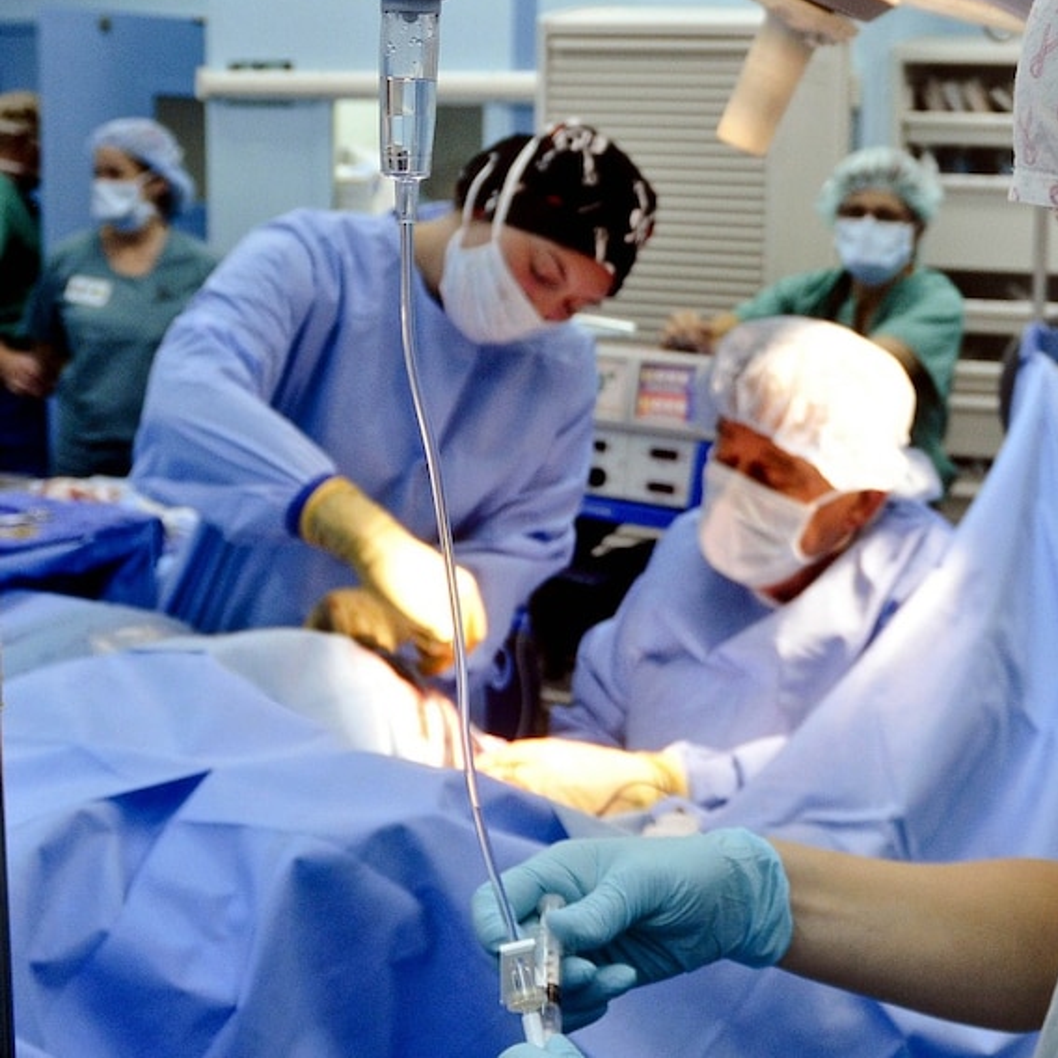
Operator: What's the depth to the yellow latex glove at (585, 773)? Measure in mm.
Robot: 1996 mm
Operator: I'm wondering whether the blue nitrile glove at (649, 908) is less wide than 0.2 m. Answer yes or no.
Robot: yes
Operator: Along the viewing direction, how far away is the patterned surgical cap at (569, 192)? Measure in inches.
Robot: 82.1 in
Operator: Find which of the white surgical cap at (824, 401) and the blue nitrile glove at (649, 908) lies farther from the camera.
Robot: the white surgical cap
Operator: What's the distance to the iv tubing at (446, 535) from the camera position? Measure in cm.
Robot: 117.4 cm
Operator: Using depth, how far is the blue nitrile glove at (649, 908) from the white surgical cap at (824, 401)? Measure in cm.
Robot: 85.6 cm
